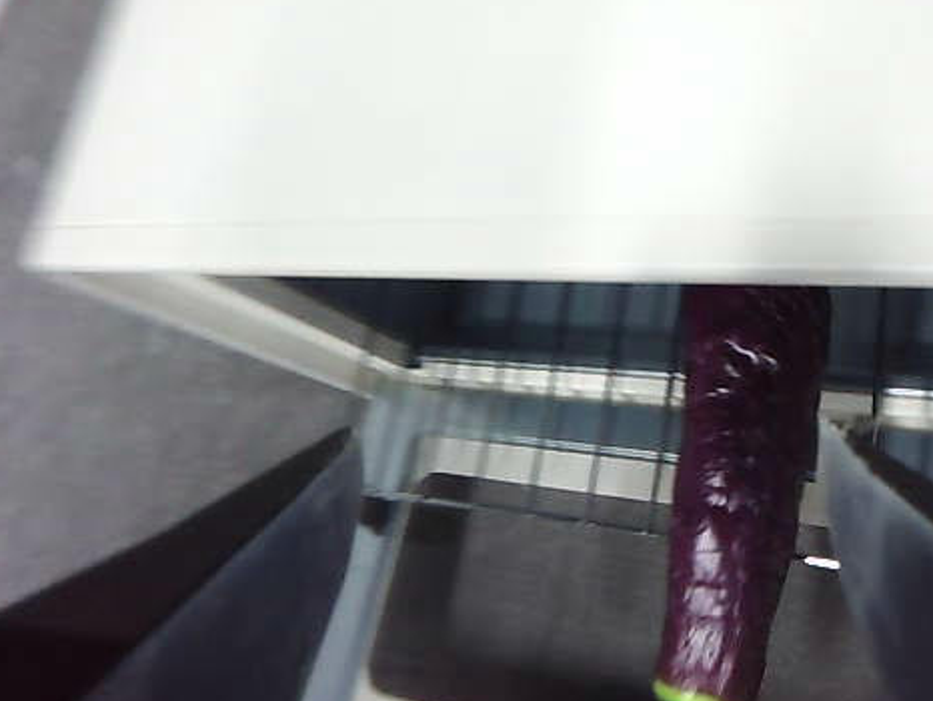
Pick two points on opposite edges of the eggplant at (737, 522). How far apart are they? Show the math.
Actual size: about 3.6 cm
Edge pixels: (672, 517), (798, 527)
Size in pixels = sqrt((798 - 672)^2 + (527 - 517)^2) = 126 px
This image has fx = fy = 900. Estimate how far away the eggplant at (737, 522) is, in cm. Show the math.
Depth = focal length * actual size / size in pixels = 900 * 3.6 / 126 = 25.7 cm
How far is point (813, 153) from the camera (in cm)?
17.6
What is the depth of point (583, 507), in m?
0.388
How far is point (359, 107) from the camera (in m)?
0.236
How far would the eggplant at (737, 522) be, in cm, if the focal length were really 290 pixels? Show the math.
Depth = focal length * actual size / size in pixels = 290 * 3.6 / 126 = 8.3 cm
